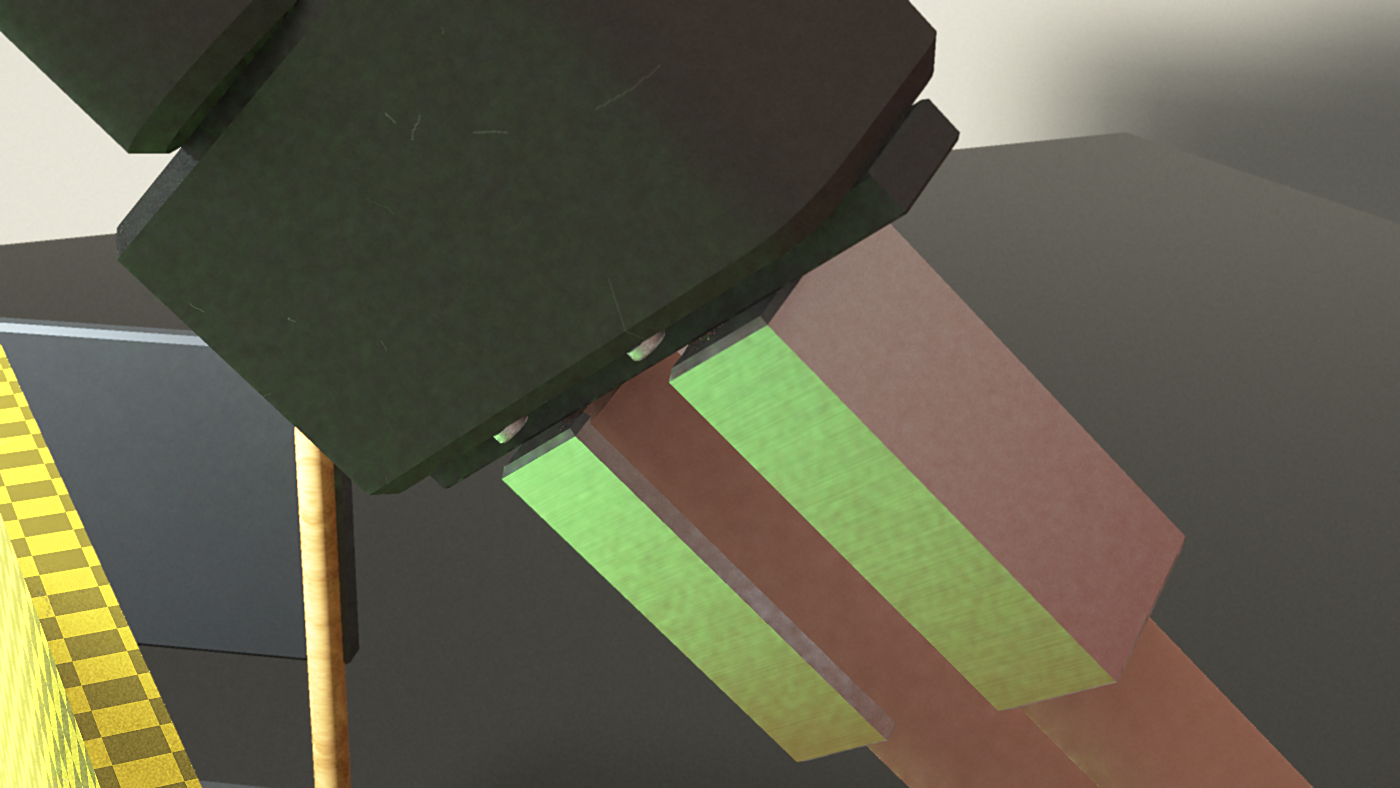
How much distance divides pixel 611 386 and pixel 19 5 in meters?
0.08

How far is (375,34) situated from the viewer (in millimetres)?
199

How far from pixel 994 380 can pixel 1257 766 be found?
6.5 centimetres

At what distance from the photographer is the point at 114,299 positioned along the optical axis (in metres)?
4.22

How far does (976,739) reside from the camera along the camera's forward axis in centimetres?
26.4

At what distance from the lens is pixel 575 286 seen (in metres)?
0.21

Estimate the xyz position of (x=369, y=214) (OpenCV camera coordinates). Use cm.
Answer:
(-3.8, -2.1, 22.1)

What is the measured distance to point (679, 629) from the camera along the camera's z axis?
0.26 m

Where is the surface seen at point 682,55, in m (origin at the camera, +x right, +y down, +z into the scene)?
(-0.002, -0.033, 0.185)

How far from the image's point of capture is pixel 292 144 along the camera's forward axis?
0.720 ft

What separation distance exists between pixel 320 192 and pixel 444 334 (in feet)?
0.07

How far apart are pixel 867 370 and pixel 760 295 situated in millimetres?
15

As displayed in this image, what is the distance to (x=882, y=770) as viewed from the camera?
97.13 inches

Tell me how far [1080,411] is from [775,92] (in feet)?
11.76

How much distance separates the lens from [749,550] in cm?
25.3

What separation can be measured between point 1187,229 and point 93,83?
4.93 meters

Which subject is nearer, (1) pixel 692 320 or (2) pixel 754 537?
(1) pixel 692 320

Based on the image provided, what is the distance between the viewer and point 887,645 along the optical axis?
10.26 inches

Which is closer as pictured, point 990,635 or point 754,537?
point 990,635

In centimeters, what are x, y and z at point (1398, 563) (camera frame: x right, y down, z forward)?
(112.5, 27.3, 308.5)

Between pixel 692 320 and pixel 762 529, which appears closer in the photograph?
pixel 692 320
